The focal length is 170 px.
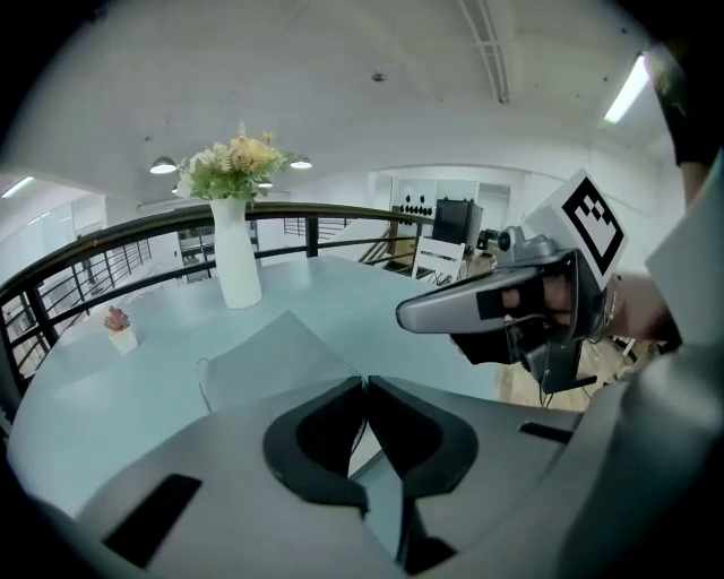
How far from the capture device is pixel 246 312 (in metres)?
0.332

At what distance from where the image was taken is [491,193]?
394.5cm

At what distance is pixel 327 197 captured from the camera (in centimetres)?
480.9

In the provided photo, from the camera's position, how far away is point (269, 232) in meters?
5.491

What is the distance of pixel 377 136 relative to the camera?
307.8 centimetres

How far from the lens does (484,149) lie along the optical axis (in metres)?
2.260

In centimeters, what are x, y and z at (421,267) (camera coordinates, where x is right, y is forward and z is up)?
(49.6, 139.9, 19.8)

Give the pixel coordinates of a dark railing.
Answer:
(136, 243)

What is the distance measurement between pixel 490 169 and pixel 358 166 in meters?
3.091

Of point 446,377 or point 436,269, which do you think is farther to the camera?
point 436,269

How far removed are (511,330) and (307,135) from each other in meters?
5.214

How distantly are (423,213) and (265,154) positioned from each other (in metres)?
5.713

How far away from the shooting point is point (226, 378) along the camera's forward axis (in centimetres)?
17.5

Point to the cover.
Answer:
[278,355]

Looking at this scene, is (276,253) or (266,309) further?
(276,253)

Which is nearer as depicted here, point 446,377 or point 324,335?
point 446,377

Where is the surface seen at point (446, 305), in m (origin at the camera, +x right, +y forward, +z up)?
(0.059, 0.114, -0.011)

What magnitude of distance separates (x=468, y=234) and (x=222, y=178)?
73.30 inches

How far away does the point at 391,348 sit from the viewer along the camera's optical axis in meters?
0.277
